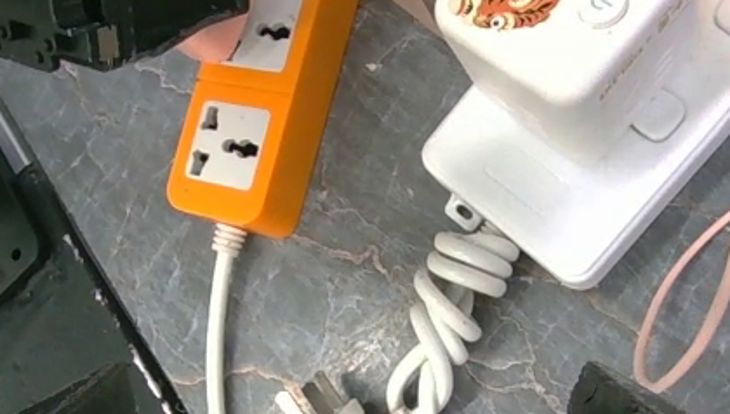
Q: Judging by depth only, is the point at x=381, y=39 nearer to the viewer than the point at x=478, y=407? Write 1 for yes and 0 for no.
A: 0
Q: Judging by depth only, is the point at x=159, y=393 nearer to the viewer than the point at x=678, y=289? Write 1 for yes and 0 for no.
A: 0
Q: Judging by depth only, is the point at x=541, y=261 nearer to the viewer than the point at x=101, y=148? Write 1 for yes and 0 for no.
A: 1
